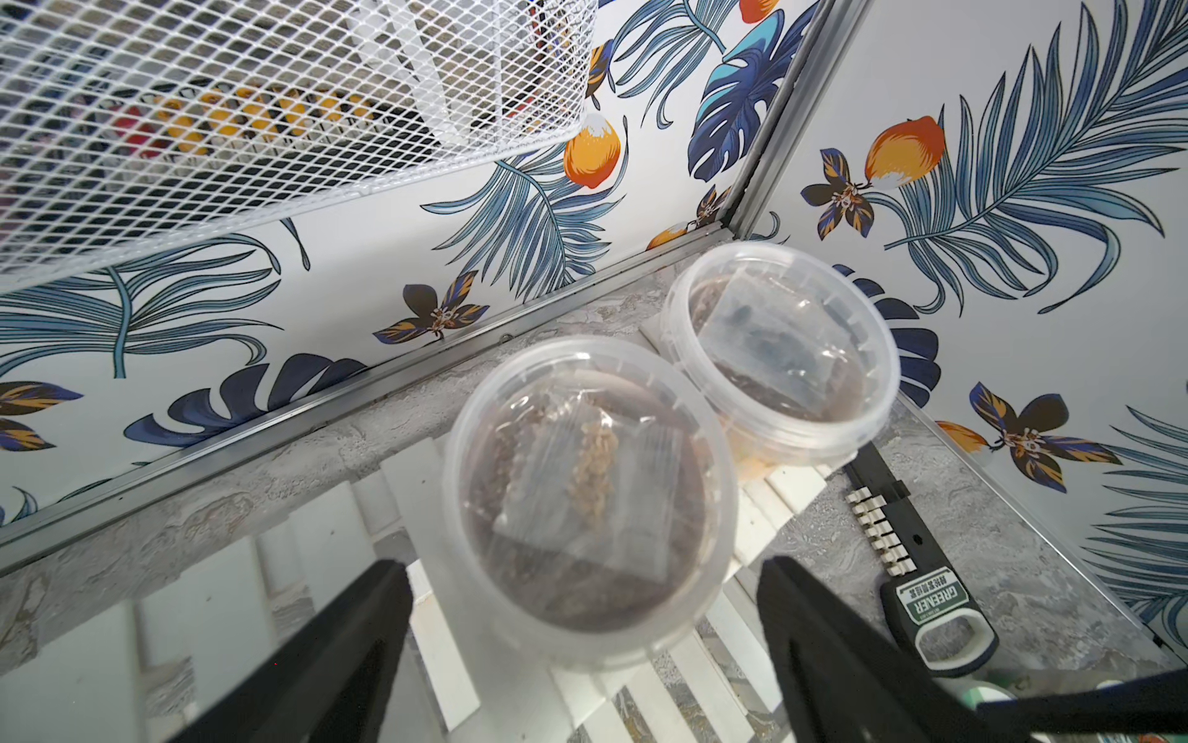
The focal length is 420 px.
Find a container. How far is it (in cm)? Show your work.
Position in the image: (781, 342)
Edge pixels: (717, 247), (846, 455)
Size in pixels = sqrt((846 - 717)^2 + (455 - 247)^2) = 245 px
Physical size: about 6.9 cm
Distance = focal length * physical size / size in pixels = 420 * 6.9 / 245 = 11.8 cm
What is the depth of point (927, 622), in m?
0.392
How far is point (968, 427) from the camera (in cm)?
55.7
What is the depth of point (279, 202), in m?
0.181
